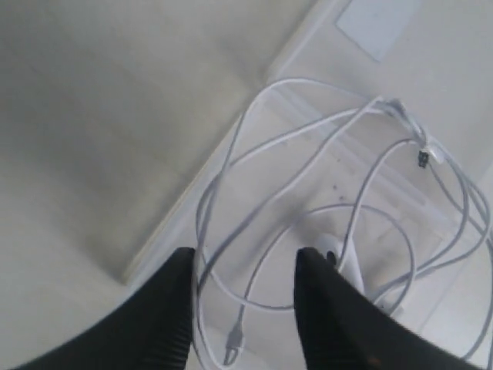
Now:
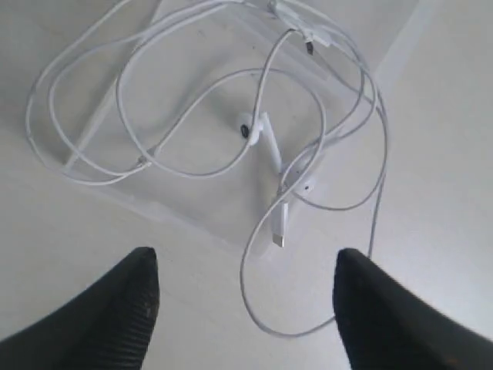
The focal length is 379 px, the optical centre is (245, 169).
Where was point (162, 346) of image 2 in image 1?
out of view
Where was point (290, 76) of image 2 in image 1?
[386, 200]
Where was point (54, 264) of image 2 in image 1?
out of view
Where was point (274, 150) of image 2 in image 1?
[362, 281]
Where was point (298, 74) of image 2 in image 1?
[394, 198]
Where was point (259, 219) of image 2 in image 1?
hidden
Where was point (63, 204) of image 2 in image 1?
hidden
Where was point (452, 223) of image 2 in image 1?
out of view
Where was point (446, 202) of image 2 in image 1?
out of view
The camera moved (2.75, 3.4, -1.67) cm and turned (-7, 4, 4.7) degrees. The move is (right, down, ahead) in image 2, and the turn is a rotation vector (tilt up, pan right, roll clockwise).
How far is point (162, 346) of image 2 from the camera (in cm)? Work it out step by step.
Match in image 1: out of view, so can't triangulate
Estimated depth ~ 20.1 cm
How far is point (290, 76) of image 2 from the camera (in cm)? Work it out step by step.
Match in image 1: (386, 200)
Lens distortion: small
Corrected for the turn = (386, 200) rotated by (7, -4, -4.7) degrees = (357, 143)
Disparity in x = 357 - 290 = 67 px
Pixels from centre = 357 - 245 = 112 px
Depth = (focal length * move right - pixels from centre * move ahead) / disparity = (379 * 2.75 - 112 * (-1.67)) / 67 = (1042.25 - (-187.04)) / 67 = 1229.29 / 67 = 18.3 cm
